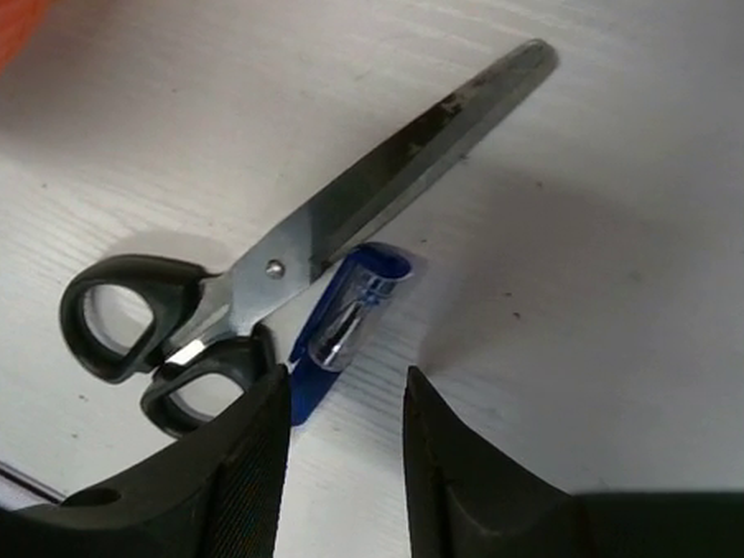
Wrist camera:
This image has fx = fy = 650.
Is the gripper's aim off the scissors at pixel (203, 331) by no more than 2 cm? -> No
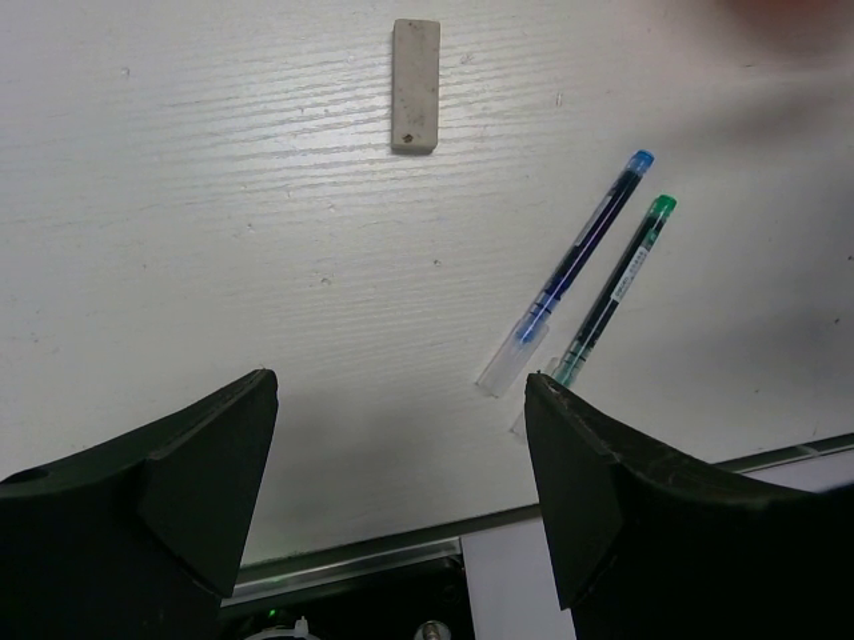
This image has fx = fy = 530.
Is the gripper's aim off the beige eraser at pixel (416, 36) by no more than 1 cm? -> No
